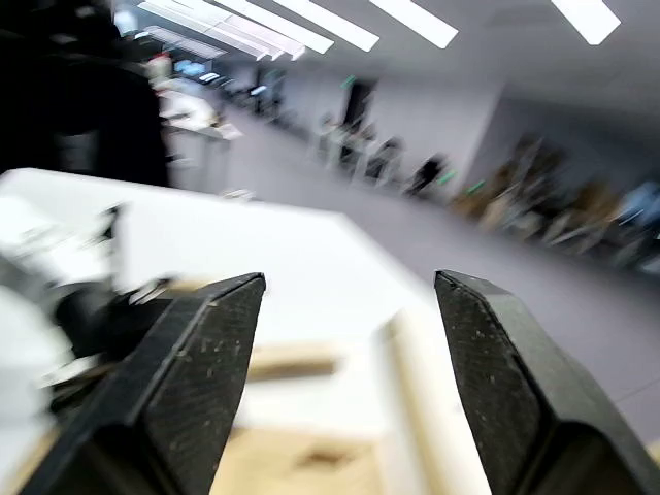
- Does point (51, 253) lie beyond 7 in of the camera?
= yes
- Of point (39, 414) and point (464, 329), which lies nearer to the camera?
= point (464, 329)
- I'm trying to figure out if point (233, 390) or point (162, 386) is closer to the camera. Which?
= point (162, 386)
